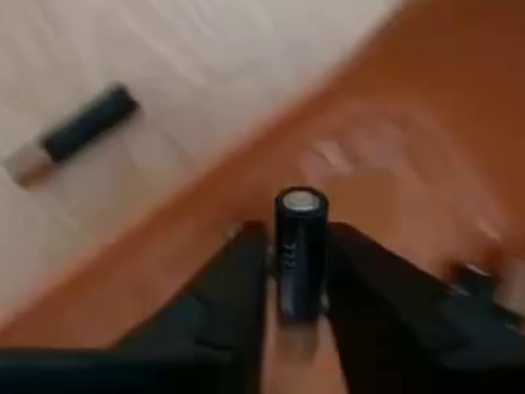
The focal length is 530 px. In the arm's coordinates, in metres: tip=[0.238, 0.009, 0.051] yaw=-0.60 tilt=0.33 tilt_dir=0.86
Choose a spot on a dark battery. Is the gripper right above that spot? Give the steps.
Dark battery: at (298, 252)
Spot straight below the gripper: (300, 238)
Error right in the image ~ -0.003 m
Error up in the image ~ 0.001 m
Image right, in the arm's axes = (cos(yaw), sin(yaw)) = (cos(-0.60), sin(-0.60)) = (0.825, -0.565)
Image up, in the arm's axes = (-sin(yaw), cos(yaw)) = (0.565, 0.825)
Move = error right * image right + error up * image up = -0.003 * (0.825, -0.565) + 0.001 * (0.565, 0.825) = (-0.002, 0.003) m
Target = tip + move = (0.238, 0.009) + (-0.002, 0.003) = (0.236, 0.012) m
Distance to move = sqrt((-0.002)**2 + 0.003**2) = 0.004 m
Lined up (within 0.02 m)? 0.004 < 0.02, so yes
